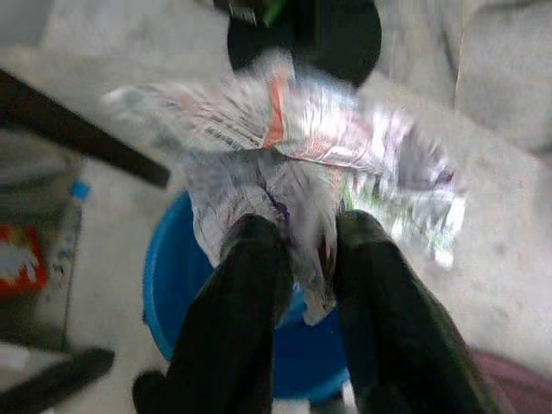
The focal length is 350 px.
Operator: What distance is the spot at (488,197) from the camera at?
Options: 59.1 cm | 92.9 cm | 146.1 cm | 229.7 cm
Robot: 59.1 cm
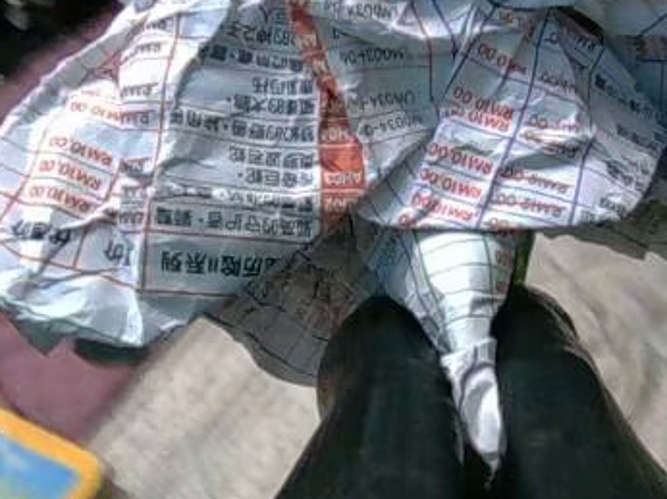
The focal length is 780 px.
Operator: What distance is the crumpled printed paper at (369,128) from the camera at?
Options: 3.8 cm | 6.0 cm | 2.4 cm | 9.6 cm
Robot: 9.6 cm
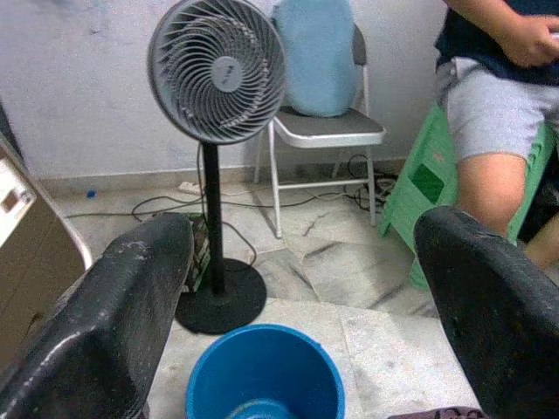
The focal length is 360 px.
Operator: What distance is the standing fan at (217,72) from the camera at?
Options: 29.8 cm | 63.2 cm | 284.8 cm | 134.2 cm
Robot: 63.2 cm
